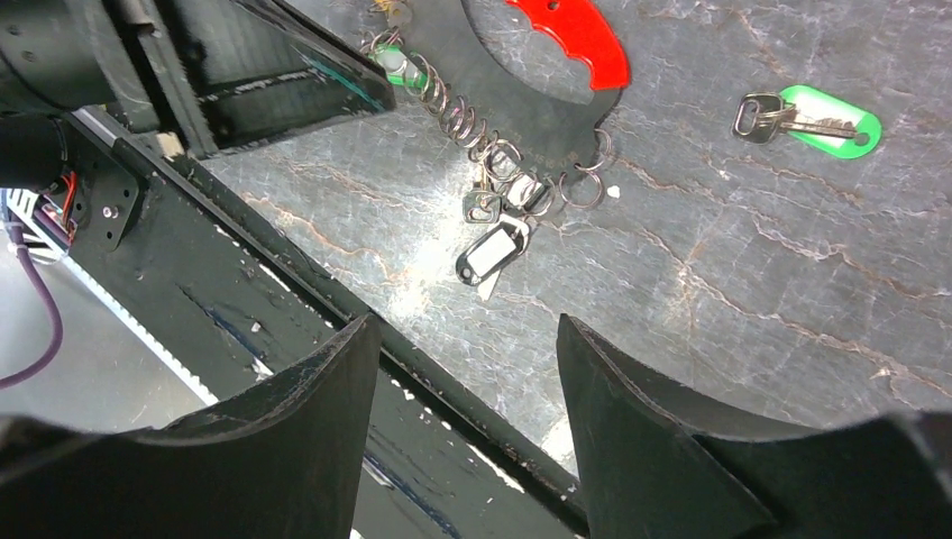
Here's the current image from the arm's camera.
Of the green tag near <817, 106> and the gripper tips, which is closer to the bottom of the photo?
the gripper tips
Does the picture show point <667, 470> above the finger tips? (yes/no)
no
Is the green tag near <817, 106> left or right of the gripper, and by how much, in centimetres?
16.6 cm to the right
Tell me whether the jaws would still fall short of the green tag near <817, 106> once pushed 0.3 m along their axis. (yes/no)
no
